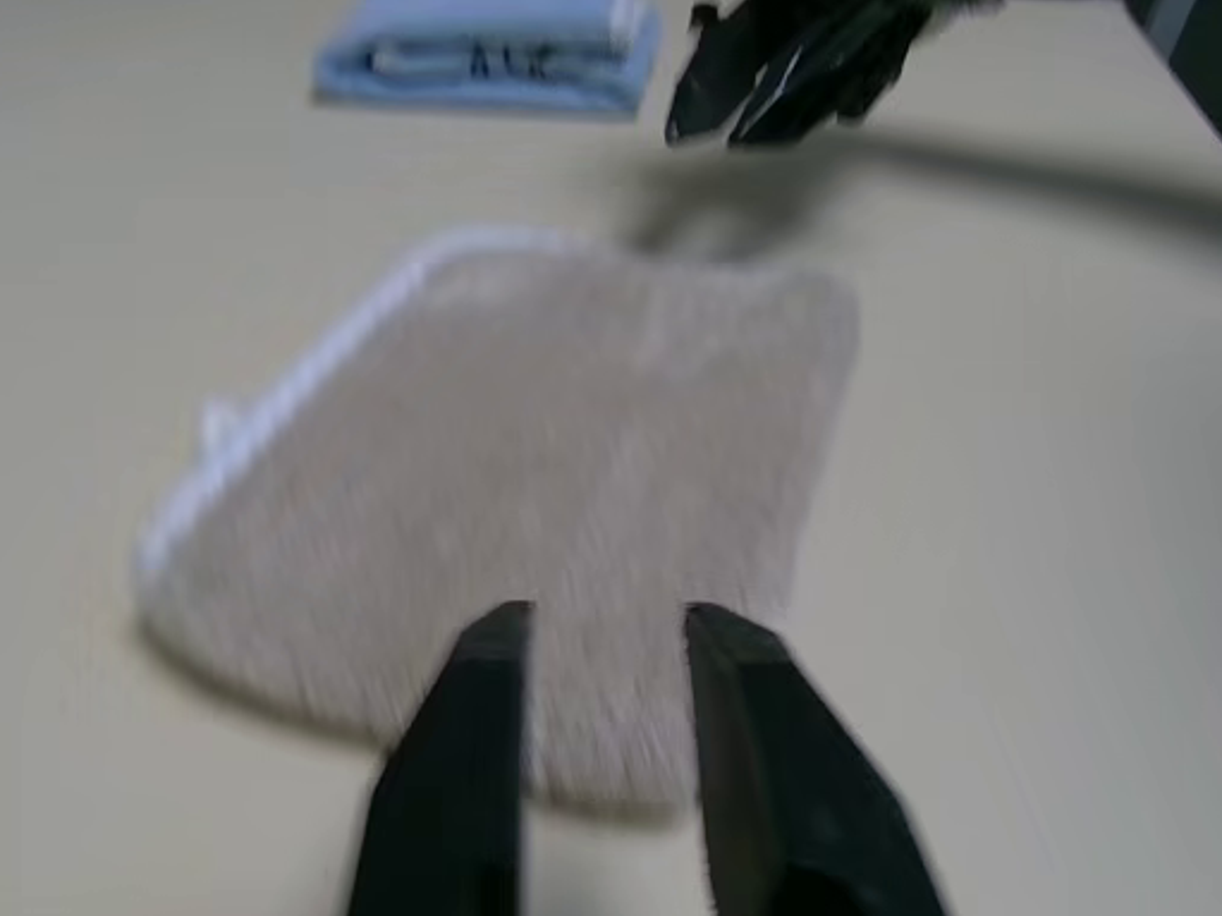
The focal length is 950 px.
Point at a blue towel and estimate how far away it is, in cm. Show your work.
Pixel: (453, 34)
Endpoints: (340, 29), (655, 42)
Apparent span = √((655 − 340)² + (42 − 29)²) = 315 px
Actual span ≈ 16.7 cm
Depth = focal length × actual span / apparent span = 950 × 16.7 / 315 = 50.4 cm
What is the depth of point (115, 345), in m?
0.318
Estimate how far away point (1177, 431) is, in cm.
28.4
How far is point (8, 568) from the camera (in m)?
0.240
